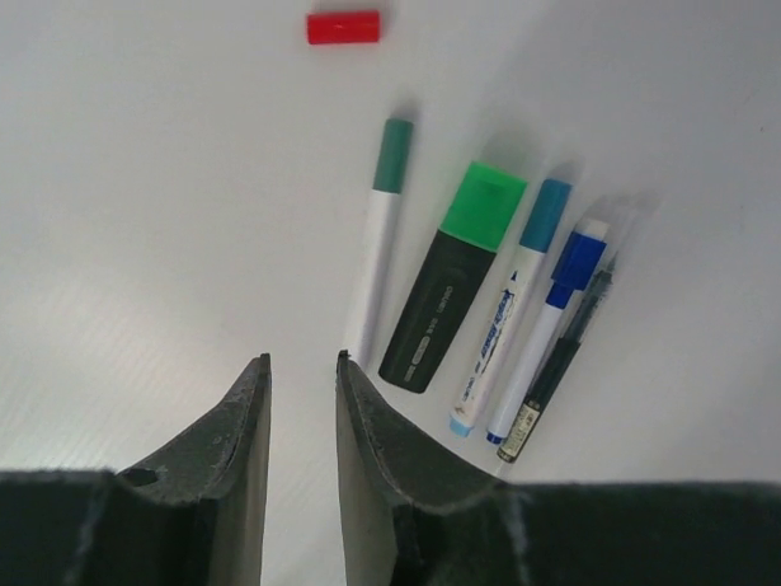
1. Is the green cap at 483,206 too wide for the robot's fingers, which open to 3.7 cm?
No.
2. To bring the red cap at 334,28 to the green cap at 483,206, should the robot move it toward the left or the right side of the image?
right
3. In the camera's frame, what displacement brings the white pen at 584,248 to where the red cap at 334,28 is? Give left/right, up/down and forward/back. [cm]
left by 10.6, up by 9.0, back by 0.6
4. If the robot picked up the green cap at 483,206 and carried it over to the red cap at 334,28, would it move up or down in the image?
up
